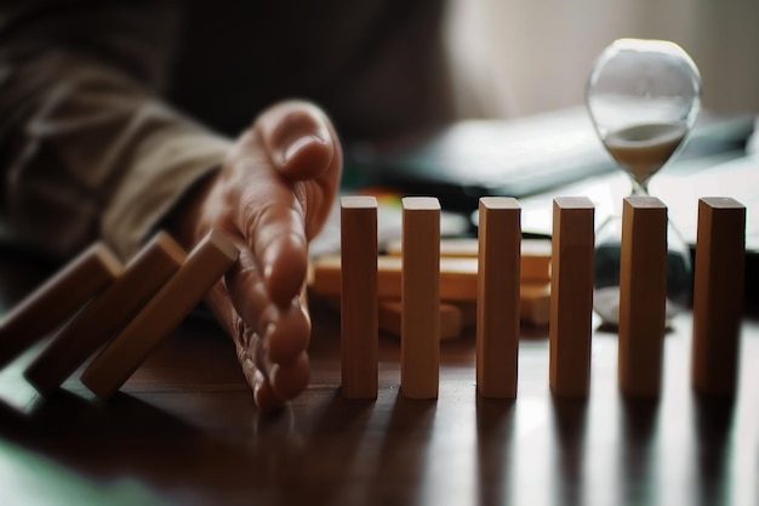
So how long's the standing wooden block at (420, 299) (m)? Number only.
0.076

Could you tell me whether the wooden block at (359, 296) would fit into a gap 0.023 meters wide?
Yes

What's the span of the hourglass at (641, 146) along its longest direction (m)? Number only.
0.120

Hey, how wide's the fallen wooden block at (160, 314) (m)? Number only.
0.013

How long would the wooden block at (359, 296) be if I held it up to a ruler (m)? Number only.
0.076

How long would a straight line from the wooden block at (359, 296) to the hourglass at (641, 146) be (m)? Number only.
0.143

